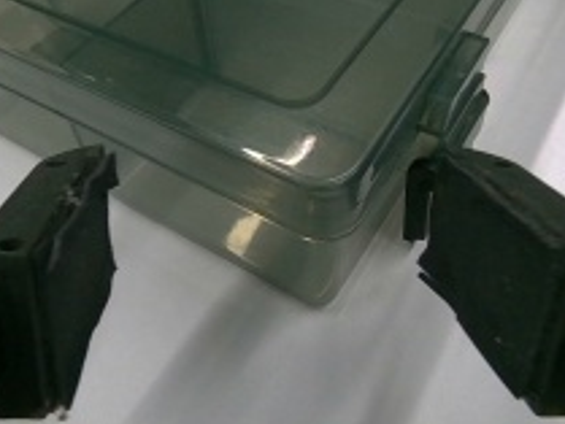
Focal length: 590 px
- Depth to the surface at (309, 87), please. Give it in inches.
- 4.1 inches.
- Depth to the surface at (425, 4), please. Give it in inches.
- 4.7 inches.
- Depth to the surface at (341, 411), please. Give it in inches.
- 4.6 inches.
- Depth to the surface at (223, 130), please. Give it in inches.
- 3.9 inches.
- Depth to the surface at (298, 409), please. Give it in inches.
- 4.6 inches.
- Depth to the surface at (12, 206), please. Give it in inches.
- 3.1 inches.
